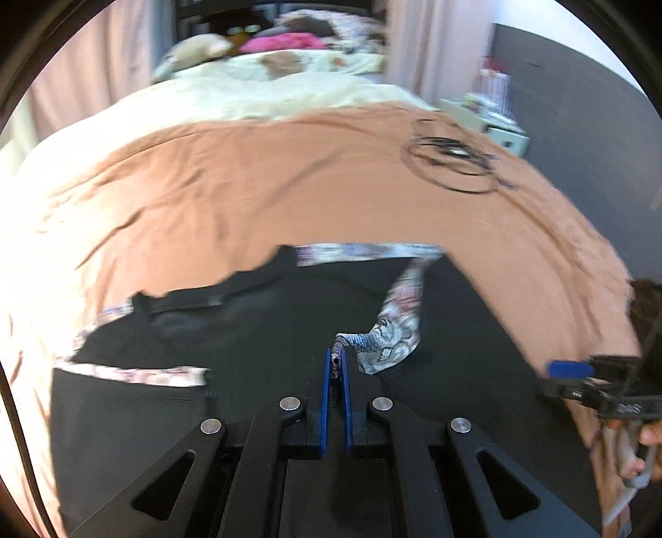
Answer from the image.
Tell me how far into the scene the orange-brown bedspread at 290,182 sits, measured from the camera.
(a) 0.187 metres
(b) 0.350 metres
b
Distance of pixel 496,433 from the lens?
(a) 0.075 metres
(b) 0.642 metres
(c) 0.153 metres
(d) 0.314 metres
c
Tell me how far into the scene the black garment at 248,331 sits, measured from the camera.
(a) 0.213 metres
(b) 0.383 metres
a
